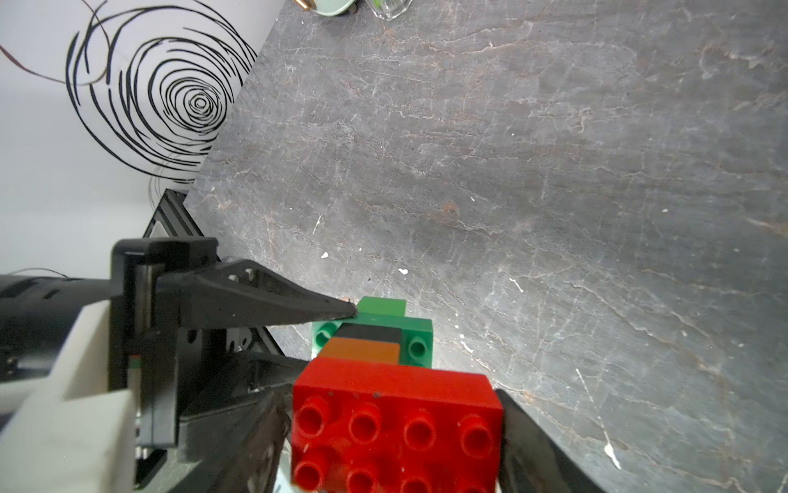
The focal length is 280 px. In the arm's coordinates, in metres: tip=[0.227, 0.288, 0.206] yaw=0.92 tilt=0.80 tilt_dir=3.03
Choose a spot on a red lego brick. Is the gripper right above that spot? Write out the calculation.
Red lego brick: at (398, 428)
Spot straight below the gripper: (387, 403)
Offset right in the image ~ 0.007 m
Offset up in the image ~ -0.003 m
Image right, in the arm's axes = (cos(yaw), sin(yaw)) = (cos(0.92), sin(0.92)) = (0.606, 0.796)
Image up, in the arm's axes = (-sin(yaw), cos(yaw)) = (-0.796, 0.606)
Move = offset right * image right + offset up * image up = 0.007 * (0.606, 0.796) + (-0.003) * (-0.796, 0.606) = (0.007, 0.004) m
Goal = tip + move = (0.227, 0.288) + (0.007, 0.004) = (0.234, 0.292) m
Length of the move = sqrt(0.007**2 + 0.004**2) = 0.008 m
Lined up (within 0.02 m)? 0.008 < 0.02, so yes
